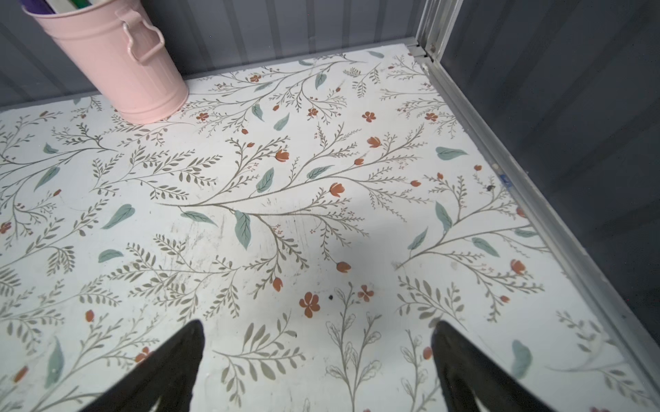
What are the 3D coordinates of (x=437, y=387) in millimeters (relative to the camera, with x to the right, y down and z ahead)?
(81, 120, 160)

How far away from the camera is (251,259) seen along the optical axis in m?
0.208

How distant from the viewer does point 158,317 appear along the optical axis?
7.36 inches

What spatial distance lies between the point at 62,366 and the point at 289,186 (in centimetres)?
22.0

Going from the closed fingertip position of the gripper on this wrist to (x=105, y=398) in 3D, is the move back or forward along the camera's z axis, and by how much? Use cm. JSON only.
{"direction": "back", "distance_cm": 3.5}

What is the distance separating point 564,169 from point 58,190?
1.740 feet

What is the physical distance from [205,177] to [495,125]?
1.157 ft

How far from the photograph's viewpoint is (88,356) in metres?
0.176

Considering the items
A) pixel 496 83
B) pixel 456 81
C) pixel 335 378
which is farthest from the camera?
pixel 456 81

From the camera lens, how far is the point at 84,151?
28.1 cm

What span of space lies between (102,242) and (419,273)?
0.295 m

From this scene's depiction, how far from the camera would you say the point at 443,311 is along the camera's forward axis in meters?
0.182

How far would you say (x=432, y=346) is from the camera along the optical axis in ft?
0.316

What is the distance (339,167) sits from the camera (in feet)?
0.834

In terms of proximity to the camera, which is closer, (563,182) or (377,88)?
(563,182)

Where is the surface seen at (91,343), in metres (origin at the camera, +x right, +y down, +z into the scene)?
(-0.178, 0.104, 0.180)

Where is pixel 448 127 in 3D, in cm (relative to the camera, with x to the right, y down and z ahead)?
(15.6, -8.4, 28.1)

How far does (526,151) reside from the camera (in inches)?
10.19

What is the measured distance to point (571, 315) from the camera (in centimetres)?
17.8

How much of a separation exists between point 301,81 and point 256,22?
0.313 feet

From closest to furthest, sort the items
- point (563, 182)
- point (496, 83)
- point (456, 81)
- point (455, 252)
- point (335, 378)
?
point (335, 378) < point (455, 252) < point (563, 182) < point (496, 83) < point (456, 81)

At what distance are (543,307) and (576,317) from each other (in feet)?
0.074

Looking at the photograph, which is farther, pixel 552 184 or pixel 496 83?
pixel 496 83

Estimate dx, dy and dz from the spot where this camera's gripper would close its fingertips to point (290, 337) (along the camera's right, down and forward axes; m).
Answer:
(-0.024, 0.047, 0.082)

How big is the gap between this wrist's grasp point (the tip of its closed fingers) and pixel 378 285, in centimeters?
11.1

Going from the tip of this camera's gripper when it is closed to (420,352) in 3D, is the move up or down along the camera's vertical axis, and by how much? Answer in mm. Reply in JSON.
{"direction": "down", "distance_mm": 53}
